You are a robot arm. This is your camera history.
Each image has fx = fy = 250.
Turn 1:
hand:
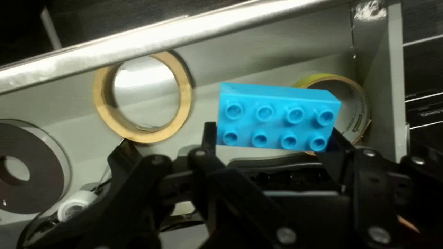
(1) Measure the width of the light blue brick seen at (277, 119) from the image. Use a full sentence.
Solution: The light blue brick seen at (277, 119) is roughly 37 mm across.
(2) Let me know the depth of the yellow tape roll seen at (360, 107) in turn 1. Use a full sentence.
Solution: The camera sees the yellow tape roll seen at (360, 107) in turn 1 at a depth of 256 mm.
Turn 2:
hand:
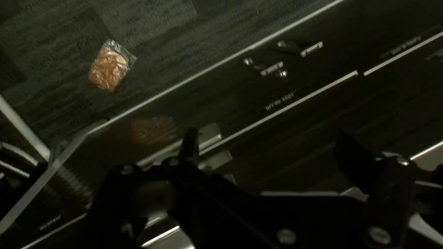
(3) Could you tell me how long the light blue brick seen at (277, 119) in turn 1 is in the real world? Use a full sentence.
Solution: Lengthwise, the light blue brick seen at (277, 119) in turn 1 comes in at around 67 mm.
